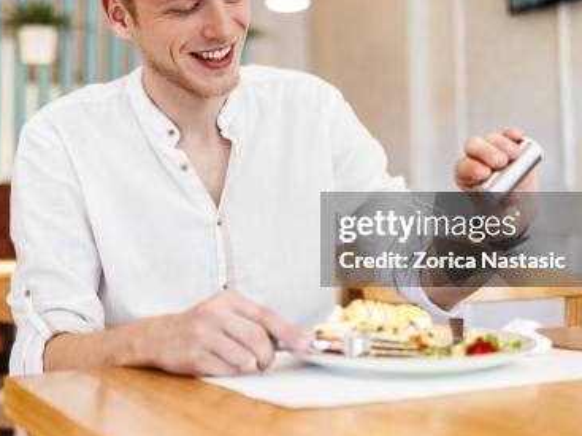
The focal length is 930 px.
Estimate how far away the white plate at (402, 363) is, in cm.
90.0
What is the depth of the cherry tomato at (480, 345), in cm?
98.5
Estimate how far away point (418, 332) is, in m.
0.99
